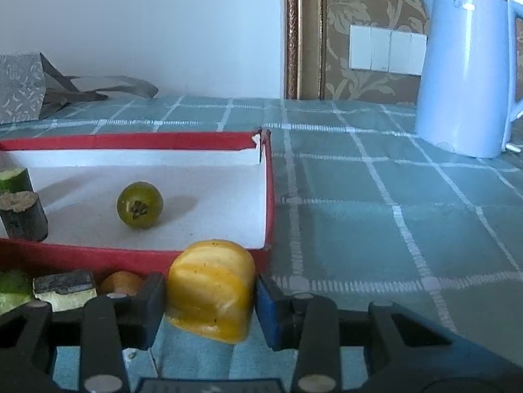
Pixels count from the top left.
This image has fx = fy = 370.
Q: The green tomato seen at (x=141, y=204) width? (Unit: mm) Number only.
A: 33
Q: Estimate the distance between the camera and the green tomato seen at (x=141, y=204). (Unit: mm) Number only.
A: 259
